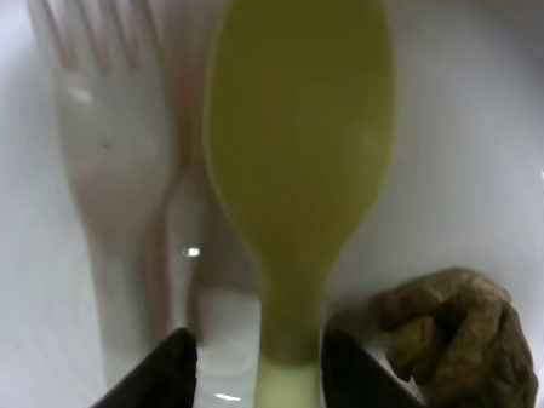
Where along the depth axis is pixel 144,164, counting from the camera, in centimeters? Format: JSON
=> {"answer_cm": 8.5}
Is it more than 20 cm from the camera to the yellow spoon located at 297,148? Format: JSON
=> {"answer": false}
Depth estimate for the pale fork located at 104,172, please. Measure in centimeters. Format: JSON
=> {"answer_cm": 8.7}
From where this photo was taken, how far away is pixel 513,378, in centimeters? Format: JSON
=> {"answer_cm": 8.4}
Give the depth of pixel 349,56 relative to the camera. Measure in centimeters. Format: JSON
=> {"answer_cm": 7.6}
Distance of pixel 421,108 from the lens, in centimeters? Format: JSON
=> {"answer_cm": 8.1}
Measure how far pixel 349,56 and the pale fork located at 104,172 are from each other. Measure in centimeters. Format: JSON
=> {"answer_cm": 5.8}
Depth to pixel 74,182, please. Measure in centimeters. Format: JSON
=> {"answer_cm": 8.8}
